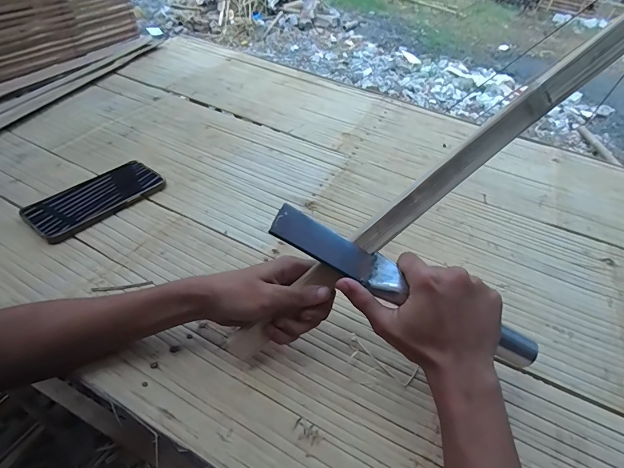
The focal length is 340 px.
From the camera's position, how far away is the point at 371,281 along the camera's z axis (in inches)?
11.45

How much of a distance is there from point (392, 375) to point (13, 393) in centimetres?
111.3

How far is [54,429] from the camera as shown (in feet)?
3.005

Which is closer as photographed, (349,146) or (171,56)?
(349,146)

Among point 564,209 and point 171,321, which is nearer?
point 171,321

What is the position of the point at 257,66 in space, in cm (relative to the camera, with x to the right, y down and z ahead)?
(-13.6, -41.4, 87.6)

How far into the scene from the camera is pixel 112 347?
302 mm

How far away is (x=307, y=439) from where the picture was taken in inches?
11.03

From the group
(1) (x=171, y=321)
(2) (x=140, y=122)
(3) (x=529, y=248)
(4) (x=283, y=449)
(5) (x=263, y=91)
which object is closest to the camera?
(4) (x=283, y=449)

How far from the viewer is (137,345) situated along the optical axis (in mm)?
329

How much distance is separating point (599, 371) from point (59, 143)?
0.793 meters

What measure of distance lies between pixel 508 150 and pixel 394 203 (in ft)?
1.630

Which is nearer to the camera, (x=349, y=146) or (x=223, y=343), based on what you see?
(x=223, y=343)

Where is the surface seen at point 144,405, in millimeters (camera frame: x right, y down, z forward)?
(-145, 150, 290)

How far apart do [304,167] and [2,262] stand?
0.419 m

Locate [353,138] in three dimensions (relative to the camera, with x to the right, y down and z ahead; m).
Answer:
(0.080, -0.182, 0.666)

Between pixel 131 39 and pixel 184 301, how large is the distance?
2.704ft

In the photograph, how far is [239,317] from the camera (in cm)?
29.6

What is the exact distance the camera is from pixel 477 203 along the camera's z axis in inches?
21.83

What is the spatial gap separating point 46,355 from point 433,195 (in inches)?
14.15

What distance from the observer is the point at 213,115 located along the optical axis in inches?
26.87

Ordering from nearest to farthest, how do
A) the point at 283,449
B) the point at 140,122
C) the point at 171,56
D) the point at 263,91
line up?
1. the point at 283,449
2. the point at 140,122
3. the point at 263,91
4. the point at 171,56

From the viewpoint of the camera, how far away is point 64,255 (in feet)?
1.333
